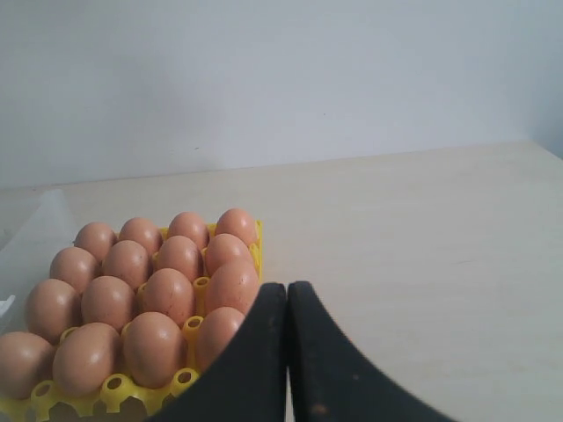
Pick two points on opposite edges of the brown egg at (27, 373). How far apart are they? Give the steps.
Real size ≈ 4.5 cm
Opposite edges: (27, 332), (27, 397)
Size in pixels = 397 - 332 = 65 px
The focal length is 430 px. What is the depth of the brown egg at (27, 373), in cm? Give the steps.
Depth = focal length × real size / size in pixels = 430 × 4.5 / 65 = 29.8 cm
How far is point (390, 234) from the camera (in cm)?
50.6
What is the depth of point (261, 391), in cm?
6.9
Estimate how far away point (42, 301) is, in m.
0.346
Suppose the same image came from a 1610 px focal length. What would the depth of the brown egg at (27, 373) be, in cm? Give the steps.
Depth = focal length × real size / size in pixels = 1610 × 4.5 / 65 = 111.5 cm
